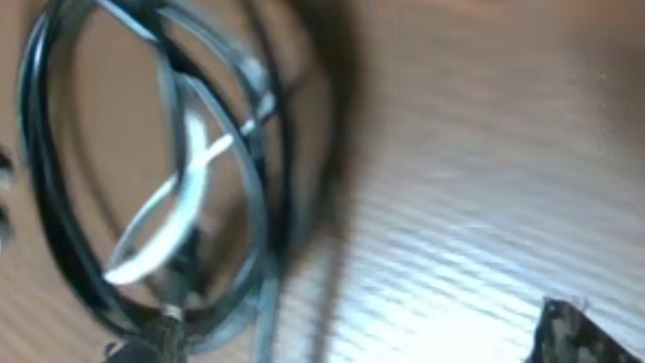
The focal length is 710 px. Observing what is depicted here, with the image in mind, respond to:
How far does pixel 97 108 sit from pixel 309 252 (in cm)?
9.4

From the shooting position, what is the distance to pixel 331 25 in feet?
0.63

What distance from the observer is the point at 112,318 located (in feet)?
0.78

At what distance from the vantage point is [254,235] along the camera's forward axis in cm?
20.5

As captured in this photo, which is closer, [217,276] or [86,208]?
[217,276]

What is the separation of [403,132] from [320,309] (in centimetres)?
5.5

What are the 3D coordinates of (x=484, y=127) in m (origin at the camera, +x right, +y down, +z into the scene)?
(0.040, -0.013, 0.173)

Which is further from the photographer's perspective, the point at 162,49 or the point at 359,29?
the point at 162,49

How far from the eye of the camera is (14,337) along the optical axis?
0.885ft

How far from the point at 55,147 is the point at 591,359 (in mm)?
213

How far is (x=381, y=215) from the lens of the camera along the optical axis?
189 mm

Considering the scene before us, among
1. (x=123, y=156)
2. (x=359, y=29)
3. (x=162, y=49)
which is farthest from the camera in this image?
(x=123, y=156)

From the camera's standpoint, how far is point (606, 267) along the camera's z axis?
161 millimetres

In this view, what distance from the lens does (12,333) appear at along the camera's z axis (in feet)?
0.89

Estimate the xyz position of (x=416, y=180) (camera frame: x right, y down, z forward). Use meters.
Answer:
(0.024, 0.000, 0.183)

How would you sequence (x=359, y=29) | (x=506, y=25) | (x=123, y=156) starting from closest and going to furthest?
1. (x=506, y=25)
2. (x=359, y=29)
3. (x=123, y=156)

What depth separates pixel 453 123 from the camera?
177 mm

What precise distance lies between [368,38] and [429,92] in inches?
0.91

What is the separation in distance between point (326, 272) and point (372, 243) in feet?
0.06

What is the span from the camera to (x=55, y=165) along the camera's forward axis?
253 millimetres

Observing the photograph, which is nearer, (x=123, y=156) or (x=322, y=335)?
(x=322, y=335)

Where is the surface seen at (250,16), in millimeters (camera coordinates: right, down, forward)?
(-21, -49, 206)
